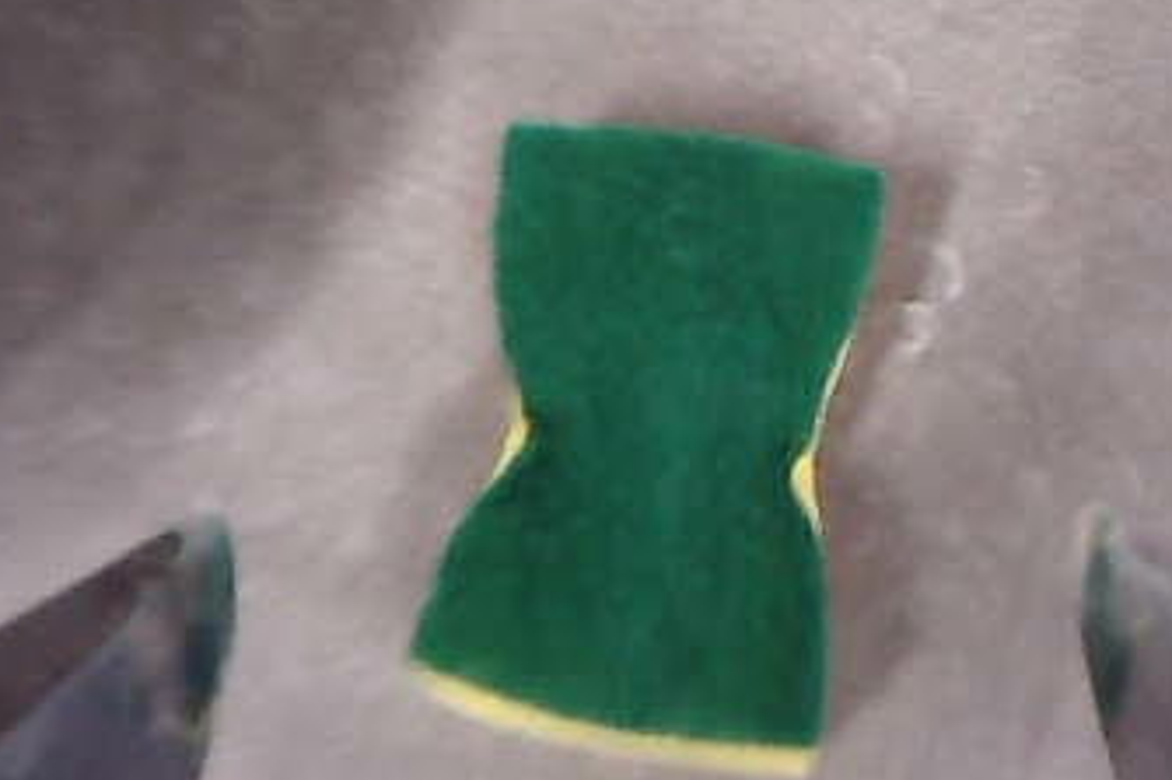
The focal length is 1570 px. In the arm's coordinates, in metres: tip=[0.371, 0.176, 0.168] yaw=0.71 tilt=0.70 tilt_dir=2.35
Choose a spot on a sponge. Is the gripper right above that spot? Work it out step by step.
Sponge: pixel (627, 596)
Going straight down, the gripper lands at: (696, 664)
Offset right in the image: about -0.011 m
Offset up in the image: about 0.011 m
Image right, in the arm's axes = (cos(yaw), sin(yaw)) = (cos(0.71), sin(0.71)) = (0.758, 0.652)
Image up, in the arm's axes = (-sin(yaw), cos(yaw)) = (-0.652, 0.758)
Move = offset right * image right + offset up * image up = -0.011 * (0.758, 0.652) + 0.011 * (-0.652, 0.758) = (-0.016, 0.001) m
Target = tip + move = (0.371, 0.176) + (-0.016, 0.001) = (0.355, 0.177) m
Distance to move = sqrt((-0.016)^2 + 0.001^2) = 0.016 m
Lined up (within 0.02 m)? 0.016 < 0.02, so yes
